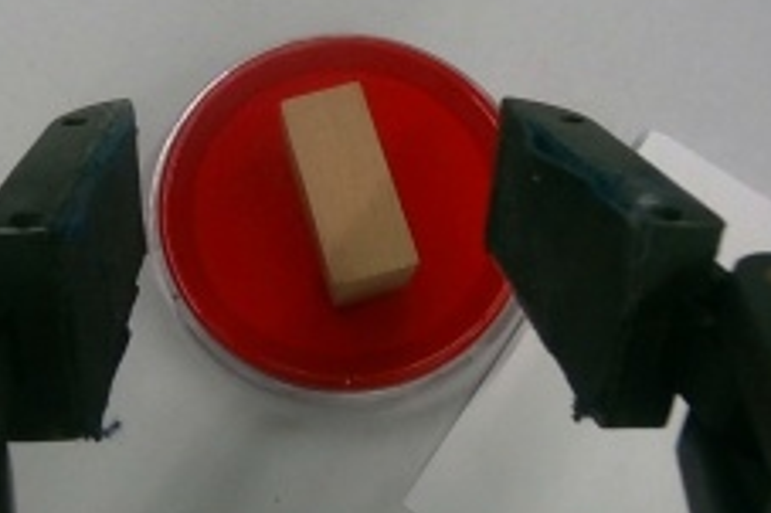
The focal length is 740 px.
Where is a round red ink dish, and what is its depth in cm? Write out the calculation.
Pixel: (239, 266)
Edge pixels: (310, 42), (345, 391)
Span in pixels = √((345 - 310)² + (391 - 42)²) = 351 px
Real span ≈ 7.4 cm
Distance from the camera = focal length × real span / span in pixels = 740 × 7.4 / 351 = 15.6 cm
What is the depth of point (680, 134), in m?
0.168
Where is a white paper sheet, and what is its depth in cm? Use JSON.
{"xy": [551, 494], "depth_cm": 14.4}
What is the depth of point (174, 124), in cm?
17.3
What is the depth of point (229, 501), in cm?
14.6
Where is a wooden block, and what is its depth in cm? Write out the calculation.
Pixel: (351, 195)
Edge pixels: (308, 204), (393, 180)
Span in pixels = √((393 - 308)² + (204 - 180)²) = 88 px
Real span ≈ 1.5 cm
Distance from the camera = focal length × real span / span in pixels = 740 × 1.5 / 88 = 12.6 cm
